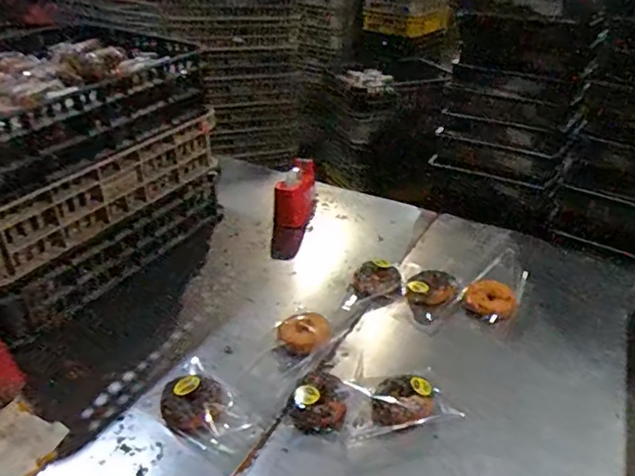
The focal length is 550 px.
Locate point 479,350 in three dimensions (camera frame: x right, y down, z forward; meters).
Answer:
(0.304, 0.212, 1.007)

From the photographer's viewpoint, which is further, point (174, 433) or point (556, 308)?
point (556, 308)

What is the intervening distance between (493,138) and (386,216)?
0.479m

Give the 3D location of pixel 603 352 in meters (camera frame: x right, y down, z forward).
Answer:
(0.547, 0.219, 1.004)

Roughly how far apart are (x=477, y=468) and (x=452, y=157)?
1.087 metres

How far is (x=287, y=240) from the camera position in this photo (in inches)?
52.84

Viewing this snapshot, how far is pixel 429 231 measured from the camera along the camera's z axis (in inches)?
52.64

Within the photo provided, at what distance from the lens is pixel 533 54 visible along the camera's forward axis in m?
1.475

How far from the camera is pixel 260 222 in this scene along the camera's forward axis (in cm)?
135.9

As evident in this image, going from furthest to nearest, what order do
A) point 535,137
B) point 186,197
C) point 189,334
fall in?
point 535,137 → point 186,197 → point 189,334

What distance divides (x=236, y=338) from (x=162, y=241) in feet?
1.190

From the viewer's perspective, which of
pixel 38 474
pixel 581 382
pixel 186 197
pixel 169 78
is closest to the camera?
pixel 38 474

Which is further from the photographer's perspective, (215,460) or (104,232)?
(104,232)

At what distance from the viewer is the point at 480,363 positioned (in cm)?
99.1

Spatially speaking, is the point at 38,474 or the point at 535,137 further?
the point at 535,137

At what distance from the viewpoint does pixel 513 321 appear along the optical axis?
1.033m

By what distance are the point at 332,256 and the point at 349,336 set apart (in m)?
0.253

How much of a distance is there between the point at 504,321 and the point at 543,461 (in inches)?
11.39

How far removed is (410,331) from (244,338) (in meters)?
0.312

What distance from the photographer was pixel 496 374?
975mm

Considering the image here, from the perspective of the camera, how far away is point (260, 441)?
84.4 centimetres

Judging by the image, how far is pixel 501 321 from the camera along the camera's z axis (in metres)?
1.034

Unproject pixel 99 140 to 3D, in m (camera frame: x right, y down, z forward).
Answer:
(-0.401, -0.180, 1.061)
